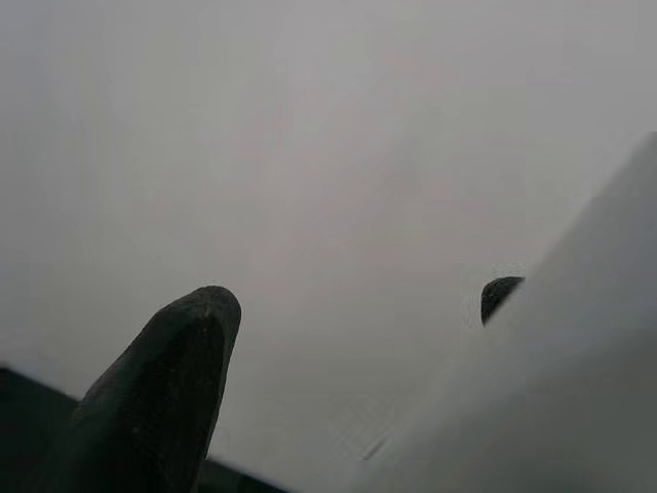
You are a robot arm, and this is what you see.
Camera-to-point at <165, 458> range?

Roughly 6.6cm.

Which is closer to the camera if you compare the point at <137, 440> and the point at <179, 310>?

The point at <137, 440>.

Is the separation between the point at <215, 377> and the camera under 20cm? True or false?

True.

How much distance separates the camera from the point at <149, 349>?

Roughly 7.2cm.

How far into the scene is the point at <193, 399>, counting from the camera?

Roughly 7.5cm.

